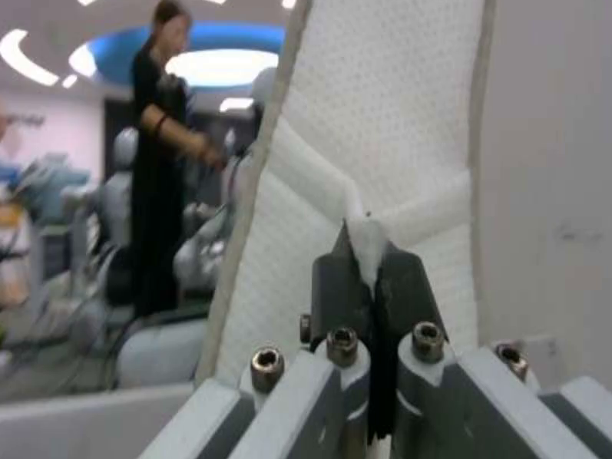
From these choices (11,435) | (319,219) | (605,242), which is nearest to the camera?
(319,219)

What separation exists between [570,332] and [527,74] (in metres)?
0.667

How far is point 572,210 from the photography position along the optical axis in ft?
3.611

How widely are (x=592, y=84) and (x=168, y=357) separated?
1381 mm

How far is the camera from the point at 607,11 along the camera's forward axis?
1.043 metres

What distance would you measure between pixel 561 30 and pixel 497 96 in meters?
0.257

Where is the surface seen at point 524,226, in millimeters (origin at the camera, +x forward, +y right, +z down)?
(1250, 752, -9)

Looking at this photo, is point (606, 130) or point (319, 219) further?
point (606, 130)

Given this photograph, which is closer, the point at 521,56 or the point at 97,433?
the point at 97,433

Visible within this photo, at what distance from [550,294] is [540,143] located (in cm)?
37.7

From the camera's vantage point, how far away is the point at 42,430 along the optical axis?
2.051 feet

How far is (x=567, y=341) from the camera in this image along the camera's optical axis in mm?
1090

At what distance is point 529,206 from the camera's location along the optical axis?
1236 mm

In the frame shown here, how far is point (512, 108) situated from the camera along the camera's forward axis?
1.320m

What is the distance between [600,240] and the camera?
3.357 ft

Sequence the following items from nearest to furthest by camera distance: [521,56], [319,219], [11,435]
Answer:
[319,219] → [11,435] → [521,56]

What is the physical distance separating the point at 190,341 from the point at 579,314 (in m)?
1.161

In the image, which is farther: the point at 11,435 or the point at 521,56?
the point at 521,56

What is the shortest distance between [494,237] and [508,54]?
0.506m

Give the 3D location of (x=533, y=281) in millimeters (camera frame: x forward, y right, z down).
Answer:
(1206, 761, 130)

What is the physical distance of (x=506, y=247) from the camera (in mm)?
1313

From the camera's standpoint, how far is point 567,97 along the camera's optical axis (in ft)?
3.719

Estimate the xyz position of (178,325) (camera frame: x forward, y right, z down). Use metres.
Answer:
(1.147, -0.385, 0.218)
